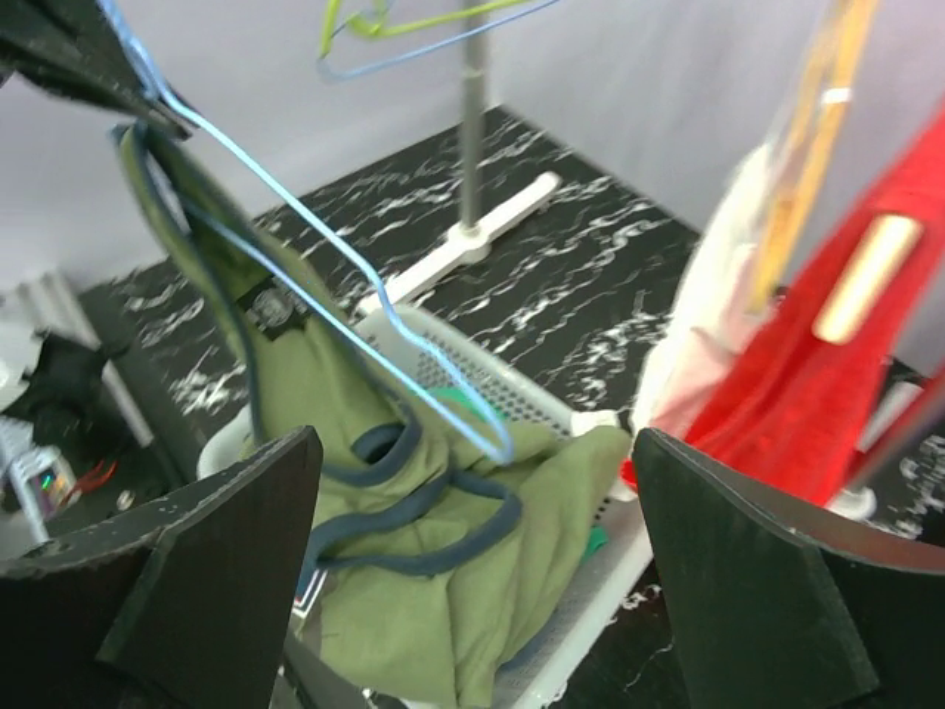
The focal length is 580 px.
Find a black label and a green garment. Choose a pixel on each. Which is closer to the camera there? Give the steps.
Black label: at (273, 309), depth ~ 42.7 cm
Green garment: at (434, 597), depth ~ 38.0 cm
Depths: 38.0 < 42.7
Answer: green garment
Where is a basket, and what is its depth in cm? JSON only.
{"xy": [609, 575], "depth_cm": 45.3}
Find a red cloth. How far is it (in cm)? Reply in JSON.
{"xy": [786, 417], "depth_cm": 33.3}
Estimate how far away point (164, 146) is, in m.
0.35
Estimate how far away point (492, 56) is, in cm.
98.7
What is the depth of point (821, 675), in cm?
6.8
